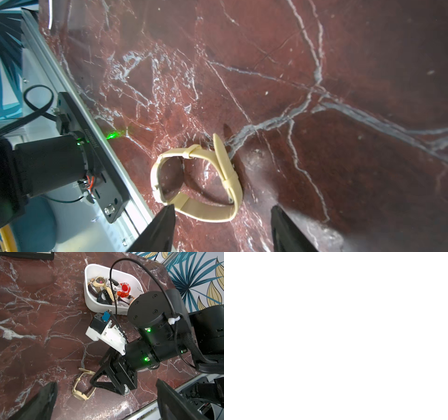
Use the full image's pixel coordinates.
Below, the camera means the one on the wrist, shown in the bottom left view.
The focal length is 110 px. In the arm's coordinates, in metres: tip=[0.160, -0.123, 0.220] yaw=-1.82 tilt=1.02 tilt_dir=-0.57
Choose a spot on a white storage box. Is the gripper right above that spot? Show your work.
White storage box: at (91, 303)
Where the gripper would land: (68, 384)
Error right in the picture ≈ 0.028 m
Error up in the picture ≈ 0.209 m
Picture right, in the arm's axes = (cos(yaw), sin(yaw)) = (cos(-1.82), sin(-1.82)) = (-0.247, -0.969)
Picture up, in the arm's axes = (-sin(yaw), cos(yaw)) = (0.969, -0.247)
Move = error right * picture right + error up * picture up = 0.028 * (-0.247, -0.969) + 0.209 * (0.969, -0.247) = (0.196, -0.079) m
Target = tip + move = (0.160, -0.123) + (0.196, -0.079) = (0.356, -0.202) m
Length of the move = sqrt(0.196^2 + (-0.079)^2) = 0.211 m
Lined up (within 0.02 m)? 0.211 >= 0.02, so no
